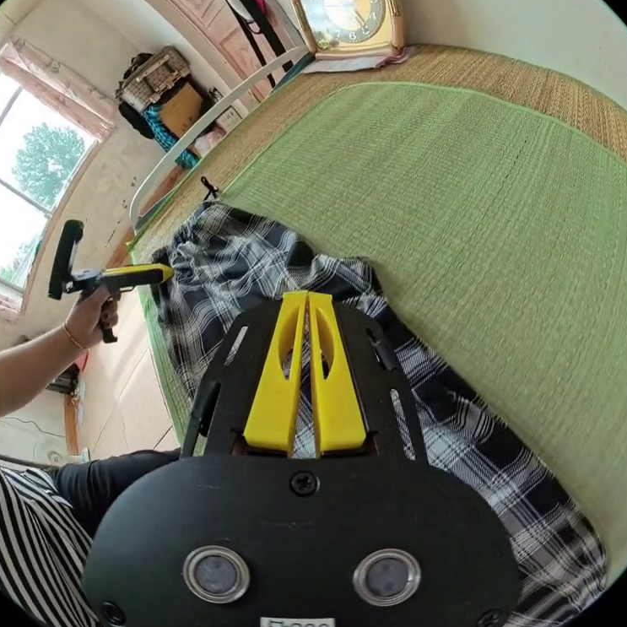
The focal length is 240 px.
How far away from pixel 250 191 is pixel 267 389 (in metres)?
0.406

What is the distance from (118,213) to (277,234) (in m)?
2.748

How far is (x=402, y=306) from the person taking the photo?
21.3 cm

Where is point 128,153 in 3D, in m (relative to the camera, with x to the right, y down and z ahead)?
(-1.811, -1.543, 1.559)

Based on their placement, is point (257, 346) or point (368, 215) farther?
point (368, 215)

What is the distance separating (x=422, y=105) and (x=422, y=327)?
367 millimetres

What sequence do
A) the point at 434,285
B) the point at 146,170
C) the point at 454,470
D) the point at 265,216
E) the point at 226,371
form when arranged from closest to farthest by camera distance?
the point at 226,371, the point at 454,470, the point at 434,285, the point at 265,216, the point at 146,170

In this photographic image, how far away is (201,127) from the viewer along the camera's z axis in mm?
516

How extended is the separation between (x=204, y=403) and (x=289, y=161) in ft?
1.370

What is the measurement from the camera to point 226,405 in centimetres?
6.7

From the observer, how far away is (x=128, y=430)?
1.275m

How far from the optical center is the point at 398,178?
25.6 cm

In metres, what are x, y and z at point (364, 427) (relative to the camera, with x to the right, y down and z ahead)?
(0.015, 0.033, 0.065)

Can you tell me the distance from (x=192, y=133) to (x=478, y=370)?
32.38 inches

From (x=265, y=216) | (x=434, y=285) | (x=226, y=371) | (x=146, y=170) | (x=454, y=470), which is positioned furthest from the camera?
(x=146, y=170)

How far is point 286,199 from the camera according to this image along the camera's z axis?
33.2 centimetres

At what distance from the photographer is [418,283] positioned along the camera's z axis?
211 millimetres

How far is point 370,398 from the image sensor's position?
0.072 meters

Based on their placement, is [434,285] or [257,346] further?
[434,285]

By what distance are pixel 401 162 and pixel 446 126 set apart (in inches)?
4.13

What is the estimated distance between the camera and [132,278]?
0.290 m

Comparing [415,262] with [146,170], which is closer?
[415,262]

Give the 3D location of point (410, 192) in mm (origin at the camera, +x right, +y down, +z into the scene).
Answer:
(114, -139, 243)
